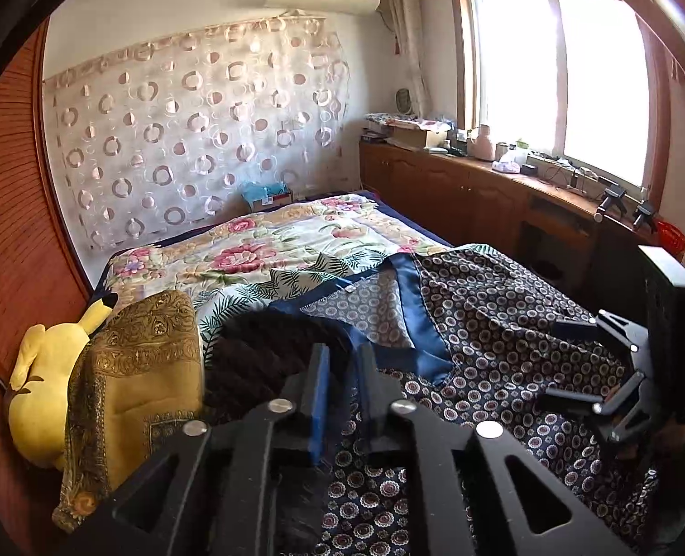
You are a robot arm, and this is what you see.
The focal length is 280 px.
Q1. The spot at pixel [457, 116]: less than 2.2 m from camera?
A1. yes

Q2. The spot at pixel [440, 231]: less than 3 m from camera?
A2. yes

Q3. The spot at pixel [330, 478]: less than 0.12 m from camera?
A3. no

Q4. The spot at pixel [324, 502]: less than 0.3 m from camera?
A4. yes

